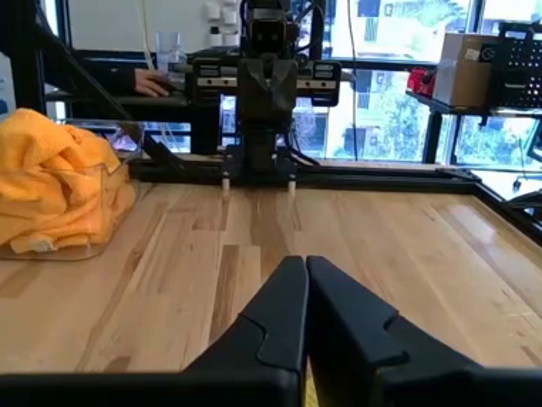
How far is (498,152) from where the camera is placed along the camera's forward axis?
306.0 cm

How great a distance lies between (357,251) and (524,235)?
25.3 cm

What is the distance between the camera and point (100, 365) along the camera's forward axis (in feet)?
1.150

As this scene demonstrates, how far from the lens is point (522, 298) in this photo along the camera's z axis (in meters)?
0.476

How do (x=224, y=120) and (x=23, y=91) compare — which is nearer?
(x=23, y=91)

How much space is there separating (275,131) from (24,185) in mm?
390

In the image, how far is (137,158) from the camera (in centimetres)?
77.8

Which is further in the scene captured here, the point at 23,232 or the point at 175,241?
the point at 175,241

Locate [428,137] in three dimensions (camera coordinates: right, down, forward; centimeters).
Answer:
(103.5, -43.5, 302.5)

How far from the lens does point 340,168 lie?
838mm

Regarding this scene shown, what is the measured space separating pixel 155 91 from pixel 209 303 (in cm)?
93.7

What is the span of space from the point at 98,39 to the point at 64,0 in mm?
279

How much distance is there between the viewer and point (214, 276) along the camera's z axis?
1.596ft

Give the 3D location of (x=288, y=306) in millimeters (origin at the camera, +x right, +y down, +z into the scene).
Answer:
(3, 17, 78)

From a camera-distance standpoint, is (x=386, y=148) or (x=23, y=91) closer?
(x=23, y=91)

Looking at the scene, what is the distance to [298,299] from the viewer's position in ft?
0.265

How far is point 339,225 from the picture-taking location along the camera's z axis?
633 millimetres
